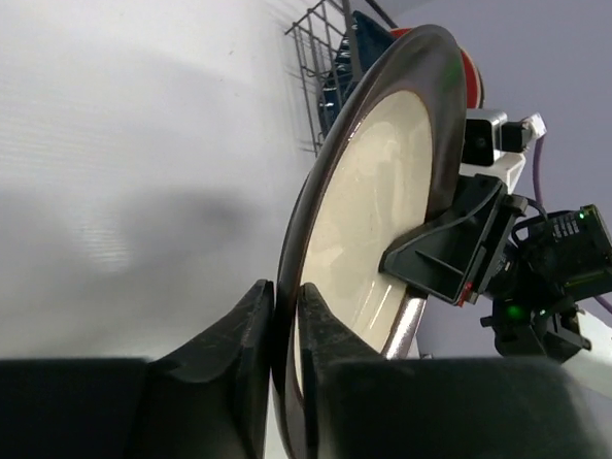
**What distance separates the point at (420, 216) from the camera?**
285 millimetres or so.

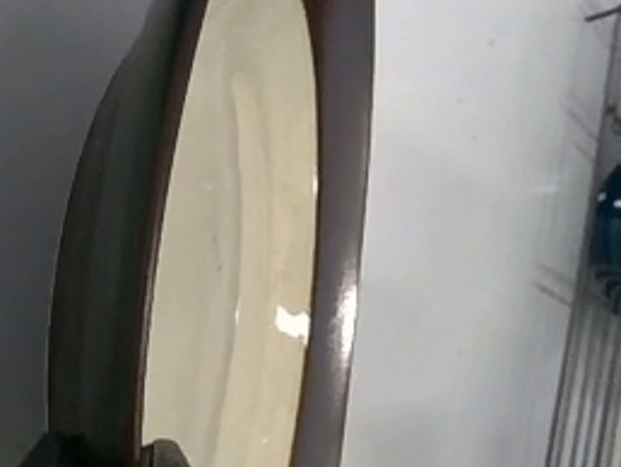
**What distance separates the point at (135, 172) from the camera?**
128 millimetres or so.

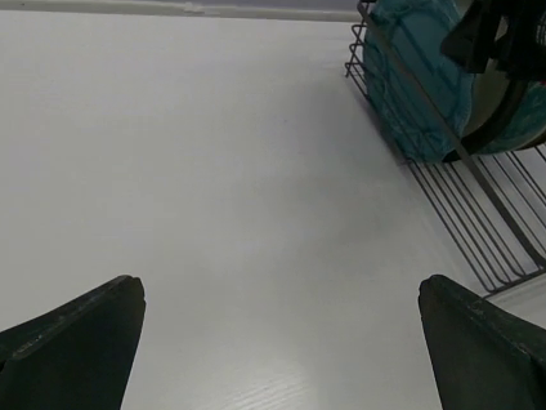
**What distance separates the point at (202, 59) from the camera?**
633 millimetres or so.

